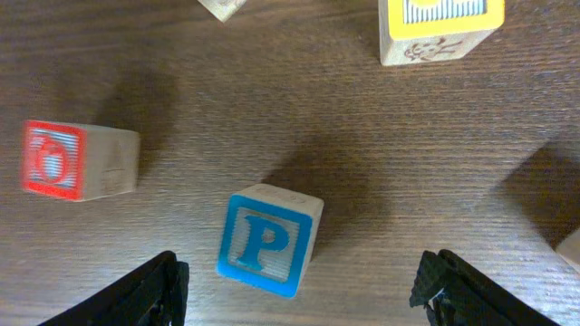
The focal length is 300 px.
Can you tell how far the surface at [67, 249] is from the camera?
16.2 cm
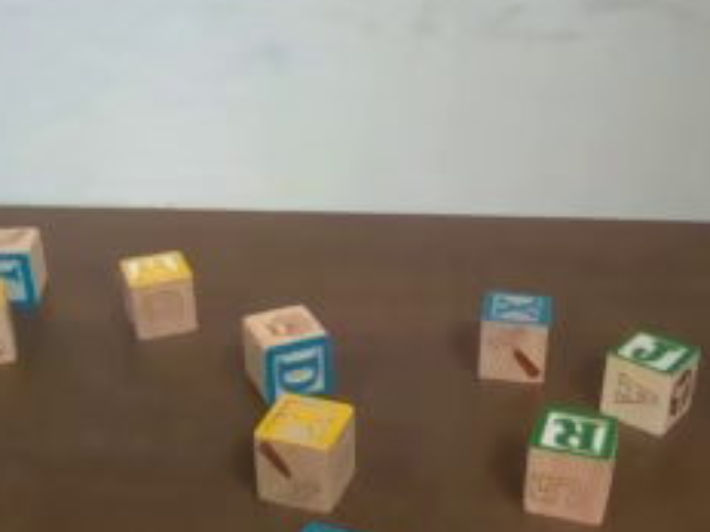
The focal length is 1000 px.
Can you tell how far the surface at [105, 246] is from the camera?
60.8 cm
